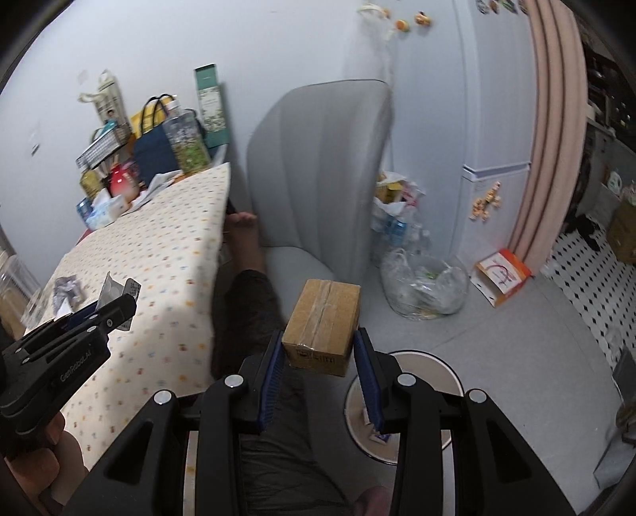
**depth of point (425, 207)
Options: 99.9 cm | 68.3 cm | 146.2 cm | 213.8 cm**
99.9 cm

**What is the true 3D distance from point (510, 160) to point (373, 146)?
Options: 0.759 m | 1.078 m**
0.759 m

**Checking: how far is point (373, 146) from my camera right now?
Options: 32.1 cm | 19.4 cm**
32.1 cm

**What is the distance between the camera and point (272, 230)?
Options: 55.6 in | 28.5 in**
28.5 in

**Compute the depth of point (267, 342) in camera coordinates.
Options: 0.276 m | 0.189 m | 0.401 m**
0.401 m

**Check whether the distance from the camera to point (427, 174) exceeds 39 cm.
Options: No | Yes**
Yes

